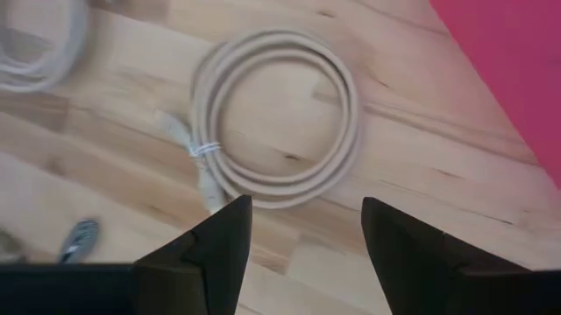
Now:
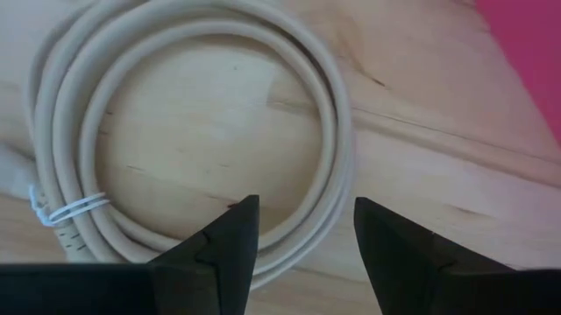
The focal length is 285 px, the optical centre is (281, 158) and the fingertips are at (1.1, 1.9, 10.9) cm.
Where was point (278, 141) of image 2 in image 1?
[315, 119]
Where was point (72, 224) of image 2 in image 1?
[204, 157]
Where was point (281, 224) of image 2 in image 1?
[310, 168]
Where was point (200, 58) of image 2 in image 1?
[276, 69]
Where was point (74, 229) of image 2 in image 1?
[205, 160]
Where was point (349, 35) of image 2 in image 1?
[367, 56]
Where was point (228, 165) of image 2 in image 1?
[285, 132]
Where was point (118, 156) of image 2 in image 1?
[229, 123]
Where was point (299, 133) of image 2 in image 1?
[328, 115]
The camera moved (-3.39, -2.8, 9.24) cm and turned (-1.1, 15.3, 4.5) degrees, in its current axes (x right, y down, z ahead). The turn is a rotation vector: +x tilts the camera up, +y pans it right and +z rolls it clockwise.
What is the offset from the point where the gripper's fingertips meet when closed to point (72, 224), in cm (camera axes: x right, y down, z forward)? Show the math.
Match in image 1: (204, 157)
Lens distortion: small
Corrected for the turn = (204, 157) rotated by (1.1, -15.3, -4.5) degrees = (114, 161)
Parallax in y = 161 − 224 = -63 px
Pixels from centre = 161 − 158 = 3 px
Depth = (focal length × move down − pixels from centre × move ahead) / parallax = (285 × (-2.8) − 3 × 9.24) / (-63) = (-798 − 27.72) / (-63) = -825.72 / (-63) = 13.1 cm
Right of the camera = (x − centre x) × depth / focal length = (72 − 281) × 13.1 / 285 = -9.6 cm
Down from the camera = (y − centre y) × depth / focal length = (224 − 158) × 13.1 / 285 = 3.0 cm
From the fingertips = (right, down, depth) − fingertips = (-9.6, 3.0, 13.1) − (1.1, 1.9, 10.9) = (-10.7, 1.1, 2.2) cm
Between the fingers? no
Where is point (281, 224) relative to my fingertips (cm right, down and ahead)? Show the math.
Match in image 1: (310, 168)
Lens distortion: small
Corrected for the turn = (310, 168) rotated by (1.1, -15.3, -4.5) degrees = (234, 163)
Parallax in y = 163 − 224 = -61 px
Pixels from centre = 163 − 158 = 5 px
Depth = (focal length × move down − pixels from centre × move ahead) / parallax = (285 × (-2.8) − 5 × 9.24) / (-61) = (-798 − 46.2) / (-61) = -844.2 / (-61) = 13.8 cm
Right of the camera = (x − centre x) × depth / focal length = (281 − 281) × 13.8 / 285 = 0.0 cm
Down from the camera = (y − centre y) × depth / focal length = (224 − 158) × 13.8 / 285 = 3.2 cm
From the fingertips = (right, down, depth) − fingertips = (0.0, 3.2, 13.8) − (1.1, 1.9, 10.9) = (-1.1, 1.3, 2.9) cm
Between the fingers? no
